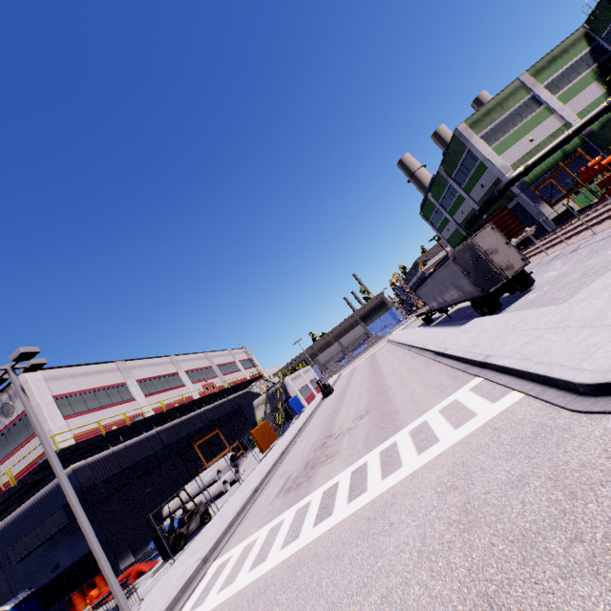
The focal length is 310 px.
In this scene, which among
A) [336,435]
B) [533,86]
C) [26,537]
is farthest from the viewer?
[533,86]

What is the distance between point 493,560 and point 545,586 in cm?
67

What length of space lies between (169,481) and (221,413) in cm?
1304

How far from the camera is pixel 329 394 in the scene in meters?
36.2

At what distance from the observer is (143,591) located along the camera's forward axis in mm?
12492

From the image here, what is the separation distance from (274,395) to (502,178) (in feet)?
124

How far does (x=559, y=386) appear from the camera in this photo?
18.6 ft

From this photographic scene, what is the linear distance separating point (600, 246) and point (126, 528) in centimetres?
3132

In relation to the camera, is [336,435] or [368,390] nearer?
[336,435]

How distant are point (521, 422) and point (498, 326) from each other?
706 cm

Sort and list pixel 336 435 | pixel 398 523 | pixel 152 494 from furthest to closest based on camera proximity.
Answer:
pixel 152 494 → pixel 336 435 → pixel 398 523

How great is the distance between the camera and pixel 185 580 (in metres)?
9.51

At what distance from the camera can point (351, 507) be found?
7109 millimetres

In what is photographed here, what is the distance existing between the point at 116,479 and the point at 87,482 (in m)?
1.70

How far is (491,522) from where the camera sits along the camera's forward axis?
405cm

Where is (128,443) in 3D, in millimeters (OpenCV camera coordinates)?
(-14329, 11162, 24719)

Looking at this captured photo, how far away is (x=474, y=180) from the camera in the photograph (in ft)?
123

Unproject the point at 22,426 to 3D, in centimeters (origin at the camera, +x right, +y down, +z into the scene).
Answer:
(-1979, 844, 2136)

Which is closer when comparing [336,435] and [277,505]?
[277,505]

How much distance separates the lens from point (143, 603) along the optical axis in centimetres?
1036

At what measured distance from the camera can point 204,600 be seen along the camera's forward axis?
8.01 meters

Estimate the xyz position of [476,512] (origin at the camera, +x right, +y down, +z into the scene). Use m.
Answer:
(2.46, 2.97, 4.39)
